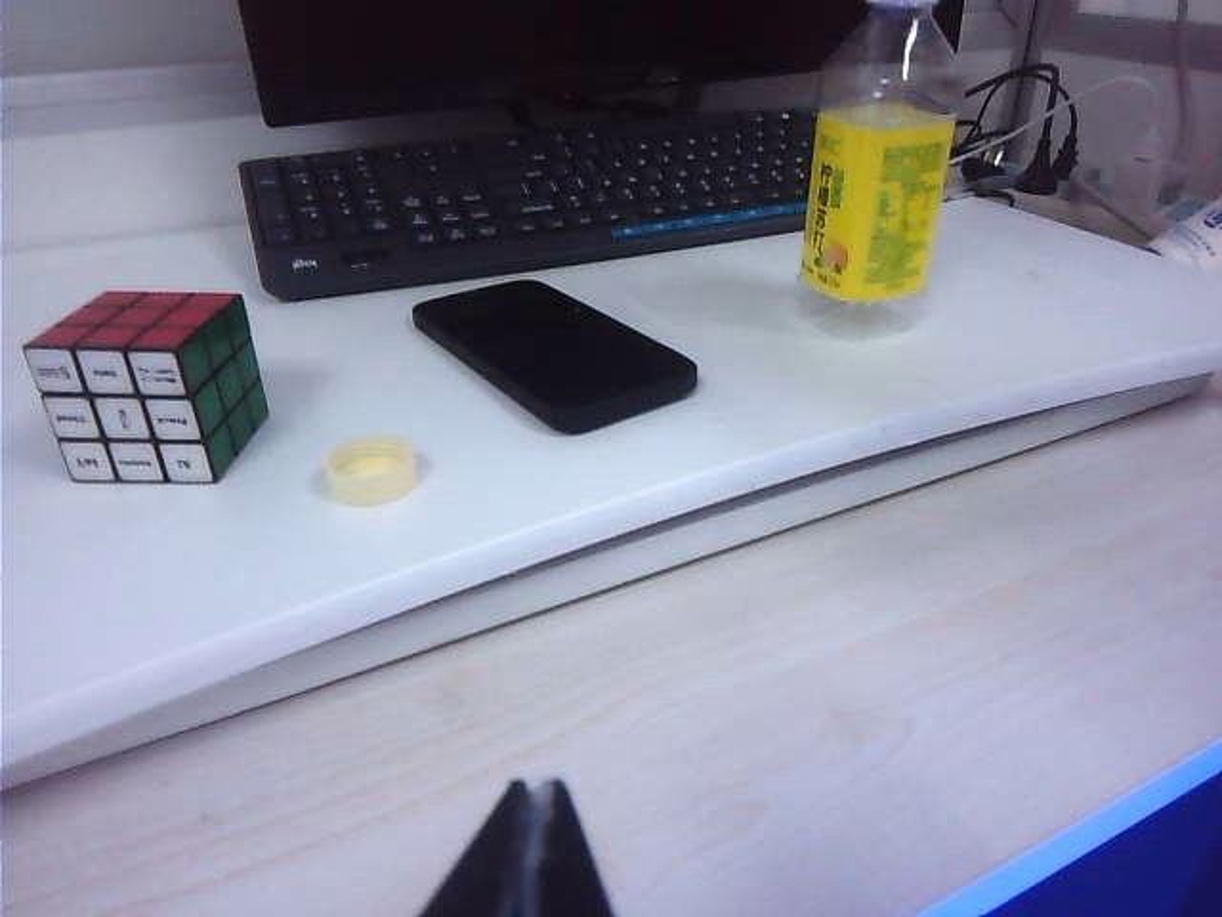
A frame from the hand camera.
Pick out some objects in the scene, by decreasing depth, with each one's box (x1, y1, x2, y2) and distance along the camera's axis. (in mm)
- black cable: [955, 63, 1079, 195], 761 mm
- black keyboard: [239, 111, 813, 300], 537 mm
- black monitor: [239, 0, 865, 126], 535 mm
- black smartphone: [412, 281, 697, 434], 406 mm
- yellow plastic bottle: [802, 0, 962, 302], 397 mm
- rubik's cube: [23, 292, 267, 483], 318 mm

